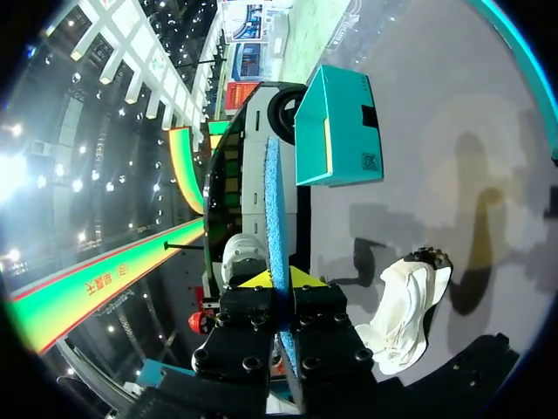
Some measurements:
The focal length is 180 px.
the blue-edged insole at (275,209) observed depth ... 9.2 cm
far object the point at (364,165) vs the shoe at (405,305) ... the point at (364,165)
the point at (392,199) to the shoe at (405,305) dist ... 24.3 cm
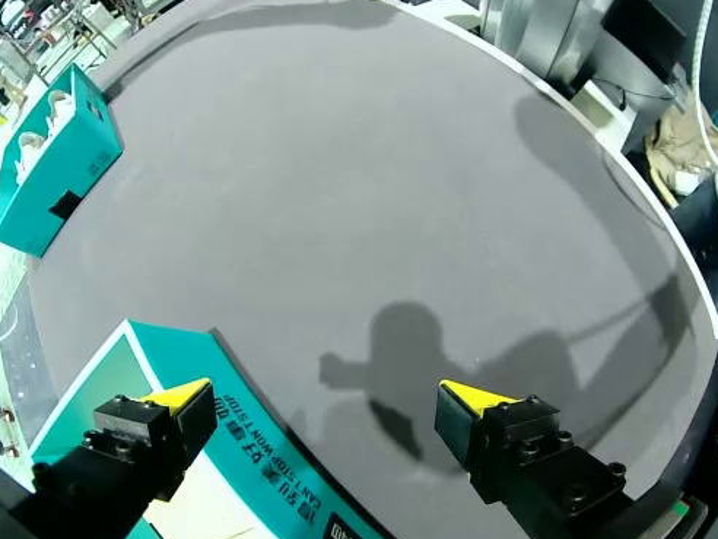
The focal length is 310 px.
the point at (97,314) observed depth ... 33.8 cm
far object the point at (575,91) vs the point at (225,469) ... the point at (575,91)
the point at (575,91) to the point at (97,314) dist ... 126.4 cm
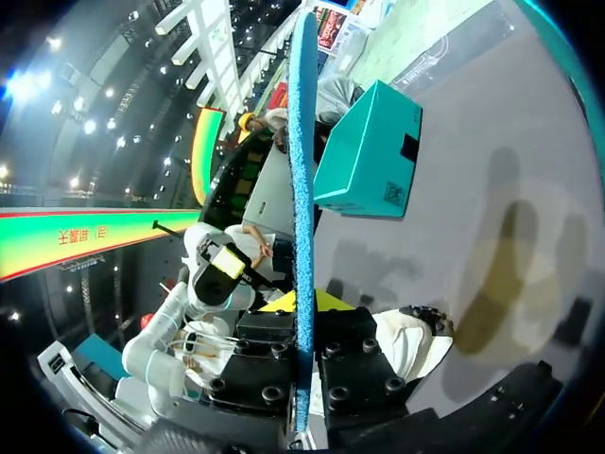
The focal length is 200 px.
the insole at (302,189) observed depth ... 6.9 cm
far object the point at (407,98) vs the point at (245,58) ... the point at (245,58)
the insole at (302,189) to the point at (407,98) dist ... 49.3 cm
